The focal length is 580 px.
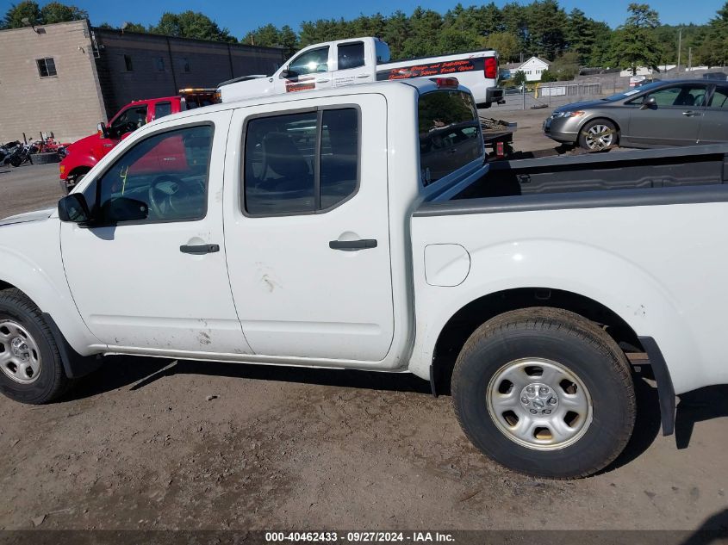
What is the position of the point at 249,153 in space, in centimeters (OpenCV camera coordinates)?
(-63, -65, 317)

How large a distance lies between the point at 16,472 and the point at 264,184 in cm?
218

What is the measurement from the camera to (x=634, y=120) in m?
11.8

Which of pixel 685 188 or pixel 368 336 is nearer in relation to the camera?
pixel 685 188

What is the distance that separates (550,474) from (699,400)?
3.98 feet

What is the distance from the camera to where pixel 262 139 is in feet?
10.4

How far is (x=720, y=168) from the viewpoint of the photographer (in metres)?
3.75

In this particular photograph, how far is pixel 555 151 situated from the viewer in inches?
440

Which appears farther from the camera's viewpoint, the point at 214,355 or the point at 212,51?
the point at 212,51

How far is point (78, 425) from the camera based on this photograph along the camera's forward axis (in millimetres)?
3775

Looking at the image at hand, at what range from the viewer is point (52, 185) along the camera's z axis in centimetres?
1858

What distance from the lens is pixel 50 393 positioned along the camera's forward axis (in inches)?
156

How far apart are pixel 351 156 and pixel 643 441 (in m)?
2.13

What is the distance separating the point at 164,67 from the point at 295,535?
4749 cm

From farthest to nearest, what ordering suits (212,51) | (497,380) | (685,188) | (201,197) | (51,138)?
(212,51), (51,138), (201,197), (497,380), (685,188)

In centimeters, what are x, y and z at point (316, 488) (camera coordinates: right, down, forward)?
(-24, 110, 293)

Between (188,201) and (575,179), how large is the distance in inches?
102

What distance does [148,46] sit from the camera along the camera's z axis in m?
42.3

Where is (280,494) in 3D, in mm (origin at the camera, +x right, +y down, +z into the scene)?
(-421, 1120, 2914)

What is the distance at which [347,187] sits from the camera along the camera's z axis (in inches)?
115

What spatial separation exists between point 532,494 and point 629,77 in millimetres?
45220

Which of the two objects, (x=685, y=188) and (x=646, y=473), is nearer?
(x=685, y=188)

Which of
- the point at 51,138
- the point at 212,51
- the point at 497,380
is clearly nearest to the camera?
the point at 497,380
